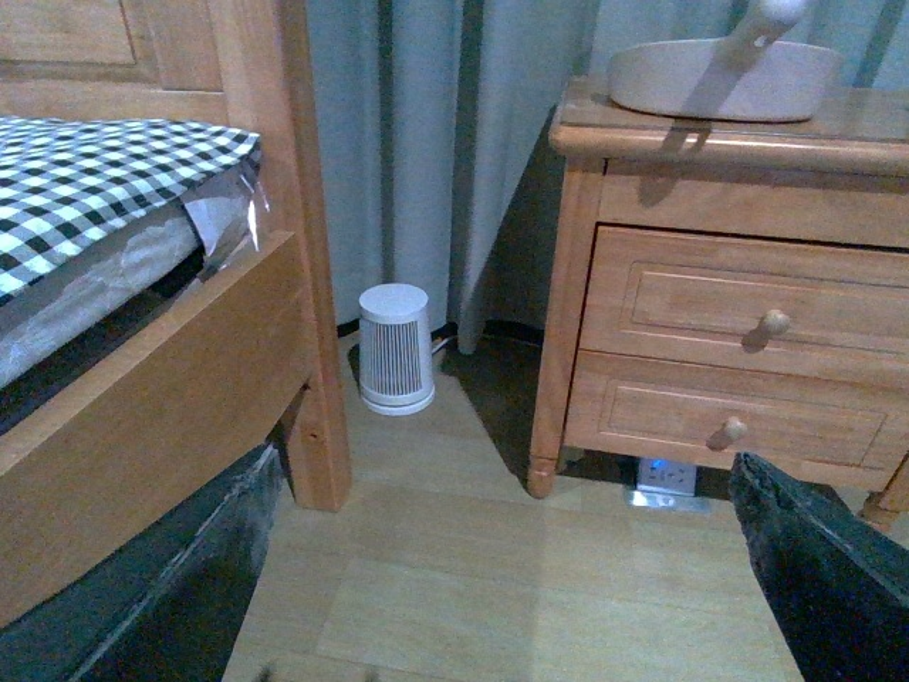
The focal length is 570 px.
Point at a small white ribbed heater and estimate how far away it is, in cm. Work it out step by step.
Position in the image: (394, 350)
Endpoints: (389, 283), (398, 415)
Span in the image = sqrt((398 - 389)^2 + (415 - 283)^2) = 132 px
Actual span: about 21.8 cm
Distance from the camera = focal length * actual span / span in the image = 570 * 21.8 / 132 = 94.1 cm
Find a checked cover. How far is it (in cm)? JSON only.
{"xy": [85, 178], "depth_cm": 34.0}
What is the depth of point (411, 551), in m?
0.71
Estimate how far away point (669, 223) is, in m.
0.54
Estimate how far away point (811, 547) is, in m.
0.08
